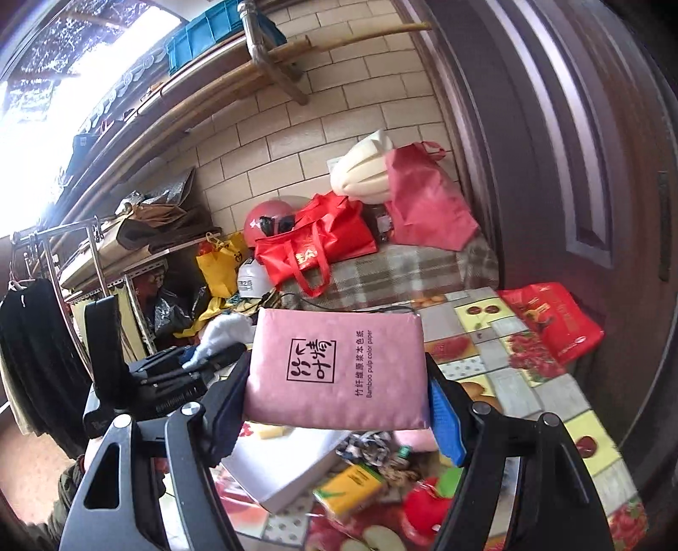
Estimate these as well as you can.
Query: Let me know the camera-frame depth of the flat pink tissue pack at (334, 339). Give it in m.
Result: Around 0.095 m.
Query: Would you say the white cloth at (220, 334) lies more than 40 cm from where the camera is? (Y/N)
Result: N.
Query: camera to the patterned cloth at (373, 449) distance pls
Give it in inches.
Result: Around 10.3 in.
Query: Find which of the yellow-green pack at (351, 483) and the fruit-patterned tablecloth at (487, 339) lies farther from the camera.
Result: The fruit-patterned tablecloth.
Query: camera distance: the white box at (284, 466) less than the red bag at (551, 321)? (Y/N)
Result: Y.
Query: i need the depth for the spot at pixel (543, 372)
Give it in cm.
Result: Around 29.3 cm.
